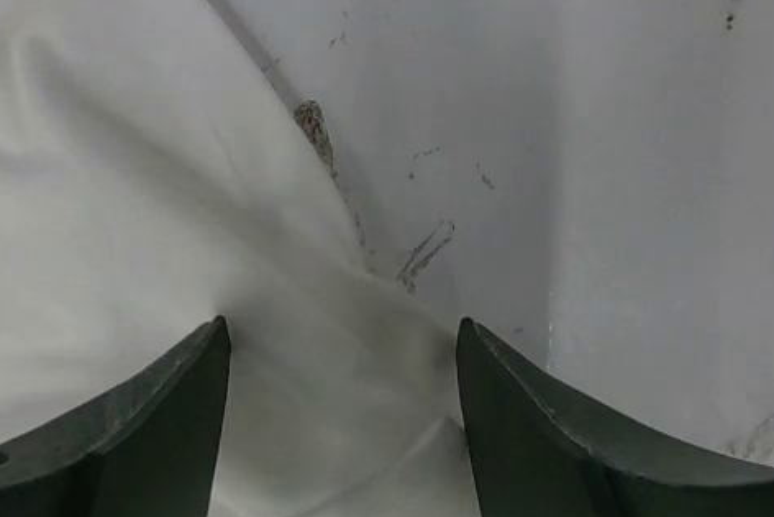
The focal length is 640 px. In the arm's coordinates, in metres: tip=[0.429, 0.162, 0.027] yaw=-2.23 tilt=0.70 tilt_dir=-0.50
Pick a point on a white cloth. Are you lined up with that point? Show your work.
White cloth: at (69, 174)
Spot straight below the gripper: (343, 335)
Gap right in the image ≈ -0.070 m
Gap up in the image ≈ 0.038 m
Image right, in the arm's axes = (cos(yaw), sin(yaw)) = (cos(-2.23), sin(-2.23)) = (-0.612, -0.790)
Image up, in the arm's axes = (-sin(yaw), cos(yaw)) = (0.790, -0.612)
Move = gap right * image right + gap up * image up = -0.070 * (-0.612, -0.790) + 0.038 * (0.790, -0.612) = (0.073, 0.032) m
New position = tip + move = (0.429, 0.162) + (0.073, 0.032) = (0.502, 0.194) m
Length of the move = sqrt(0.073^2 + 0.032^2) = 0.080 m
Lined up (within 0.02 m)? 0.080 >= 0.02, so no
